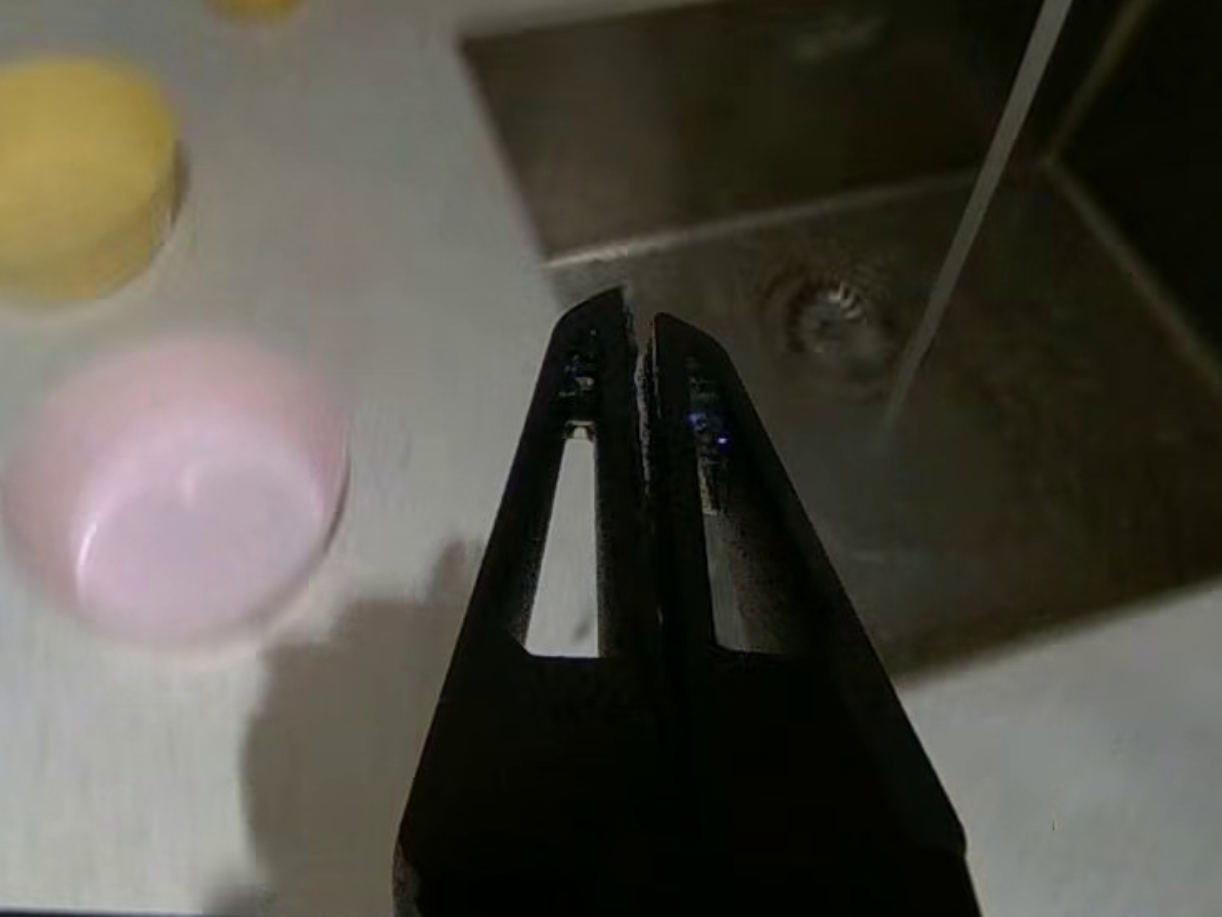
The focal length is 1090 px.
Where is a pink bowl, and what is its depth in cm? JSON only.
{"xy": [170, 487], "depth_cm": 42.0}
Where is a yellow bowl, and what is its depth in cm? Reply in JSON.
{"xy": [30, 160], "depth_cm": 50.3}
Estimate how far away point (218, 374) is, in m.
0.413
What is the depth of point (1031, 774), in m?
0.378
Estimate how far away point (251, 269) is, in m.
0.488
